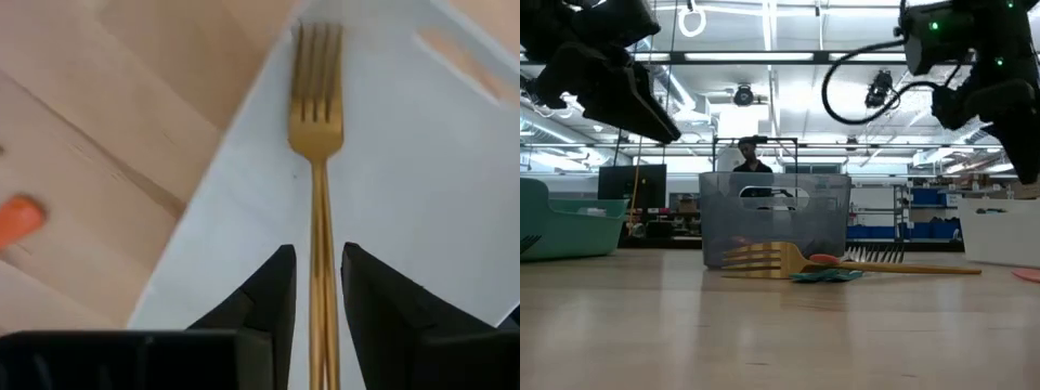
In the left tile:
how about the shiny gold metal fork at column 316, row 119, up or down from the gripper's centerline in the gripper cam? up
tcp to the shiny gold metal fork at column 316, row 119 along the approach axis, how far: 0.074 m
